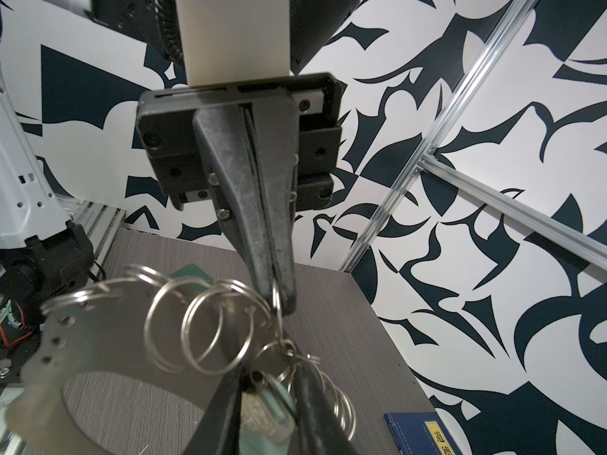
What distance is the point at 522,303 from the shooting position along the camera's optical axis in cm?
55.7

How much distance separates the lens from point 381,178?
82.1 cm

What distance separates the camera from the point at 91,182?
0.549 meters

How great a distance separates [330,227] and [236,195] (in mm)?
777

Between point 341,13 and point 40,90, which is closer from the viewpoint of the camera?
point 341,13

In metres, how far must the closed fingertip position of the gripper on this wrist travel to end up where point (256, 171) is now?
0.072

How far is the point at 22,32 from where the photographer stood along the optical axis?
392 mm

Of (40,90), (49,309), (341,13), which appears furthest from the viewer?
(40,90)

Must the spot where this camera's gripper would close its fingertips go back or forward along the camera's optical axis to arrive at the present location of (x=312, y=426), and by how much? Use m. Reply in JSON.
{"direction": "back", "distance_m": 0.025}

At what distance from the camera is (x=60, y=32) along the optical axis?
410 mm

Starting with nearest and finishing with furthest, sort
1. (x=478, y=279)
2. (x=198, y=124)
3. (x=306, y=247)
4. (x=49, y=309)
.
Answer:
(x=49, y=309) < (x=198, y=124) < (x=478, y=279) < (x=306, y=247)

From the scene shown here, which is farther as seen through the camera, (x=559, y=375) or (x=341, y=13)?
(x=559, y=375)

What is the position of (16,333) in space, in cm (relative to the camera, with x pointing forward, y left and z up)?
(29.3, 38.5, -13.3)

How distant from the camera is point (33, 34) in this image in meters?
0.399

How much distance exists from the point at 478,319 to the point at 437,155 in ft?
1.356

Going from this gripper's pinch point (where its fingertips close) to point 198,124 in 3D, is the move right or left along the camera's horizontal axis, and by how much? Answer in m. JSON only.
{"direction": "left", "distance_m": 0.030}

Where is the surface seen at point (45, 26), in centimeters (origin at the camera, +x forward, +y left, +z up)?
(39.9, 45.6, 33.6)

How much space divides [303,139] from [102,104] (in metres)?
0.575

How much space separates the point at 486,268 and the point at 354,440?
439 mm

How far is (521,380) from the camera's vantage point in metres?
0.533

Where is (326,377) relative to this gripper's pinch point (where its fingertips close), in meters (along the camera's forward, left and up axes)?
(0.389, -0.053, -0.210)

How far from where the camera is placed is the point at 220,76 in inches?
4.77

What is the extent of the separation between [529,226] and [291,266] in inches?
24.79

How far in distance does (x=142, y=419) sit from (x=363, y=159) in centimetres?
72.7

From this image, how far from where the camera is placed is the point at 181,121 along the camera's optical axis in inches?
4.19

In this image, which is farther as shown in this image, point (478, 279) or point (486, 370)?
point (478, 279)

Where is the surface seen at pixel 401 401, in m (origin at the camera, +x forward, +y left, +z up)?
(0.565, -0.202, -0.345)
